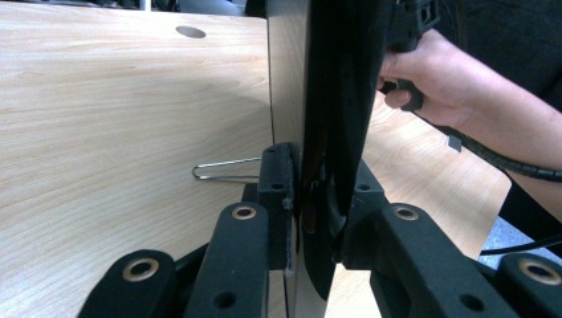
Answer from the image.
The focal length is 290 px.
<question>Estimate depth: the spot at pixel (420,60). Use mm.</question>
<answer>About 258 millimetres</answer>
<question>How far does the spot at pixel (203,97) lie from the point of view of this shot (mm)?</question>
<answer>About 346 millimetres</answer>
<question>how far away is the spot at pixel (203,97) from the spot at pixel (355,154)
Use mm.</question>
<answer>About 310 millimetres</answer>
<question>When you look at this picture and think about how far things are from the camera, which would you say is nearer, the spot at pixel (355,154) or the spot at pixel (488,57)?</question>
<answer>The spot at pixel (355,154)</answer>
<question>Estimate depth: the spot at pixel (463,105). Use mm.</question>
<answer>About 266 millimetres</answer>
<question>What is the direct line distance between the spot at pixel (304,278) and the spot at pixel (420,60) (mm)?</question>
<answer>About 243 millimetres</answer>
